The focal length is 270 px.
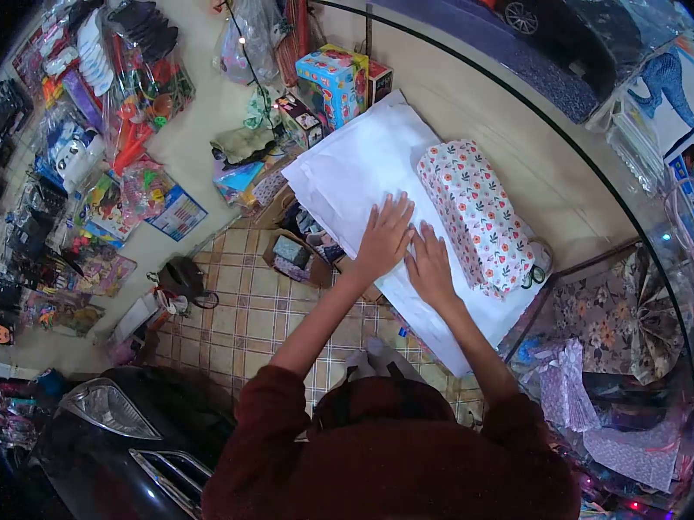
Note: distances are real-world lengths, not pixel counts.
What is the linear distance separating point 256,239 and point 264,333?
0.570 metres

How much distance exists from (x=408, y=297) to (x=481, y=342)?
0.153 meters

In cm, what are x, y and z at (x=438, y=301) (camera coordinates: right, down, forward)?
(15.2, 6.9, 42.1)

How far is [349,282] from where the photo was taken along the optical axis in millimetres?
419

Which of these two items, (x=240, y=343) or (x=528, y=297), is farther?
(x=240, y=343)

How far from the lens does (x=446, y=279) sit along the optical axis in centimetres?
43.9

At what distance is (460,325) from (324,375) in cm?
113.9

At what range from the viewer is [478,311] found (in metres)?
0.480

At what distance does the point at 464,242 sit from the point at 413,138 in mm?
259

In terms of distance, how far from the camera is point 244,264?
61.69 inches

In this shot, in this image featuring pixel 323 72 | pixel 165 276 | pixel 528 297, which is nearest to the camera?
pixel 323 72

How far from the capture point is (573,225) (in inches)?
14.69

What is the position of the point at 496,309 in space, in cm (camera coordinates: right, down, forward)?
(29.0, 9.7, 45.6)

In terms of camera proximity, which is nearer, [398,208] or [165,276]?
[398,208]

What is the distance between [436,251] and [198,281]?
60.79 inches

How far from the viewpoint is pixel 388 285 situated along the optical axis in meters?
0.476

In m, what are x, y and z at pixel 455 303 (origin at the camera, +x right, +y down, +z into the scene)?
(0.182, 0.074, 0.419)

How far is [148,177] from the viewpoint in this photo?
0.869 metres

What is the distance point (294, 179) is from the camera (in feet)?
1.690

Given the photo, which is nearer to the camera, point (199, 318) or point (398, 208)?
point (398, 208)

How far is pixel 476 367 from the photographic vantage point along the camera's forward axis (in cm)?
38.1

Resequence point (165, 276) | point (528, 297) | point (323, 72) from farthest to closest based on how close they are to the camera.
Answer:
point (165, 276), point (528, 297), point (323, 72)

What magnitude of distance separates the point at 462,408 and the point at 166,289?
6.261 feet
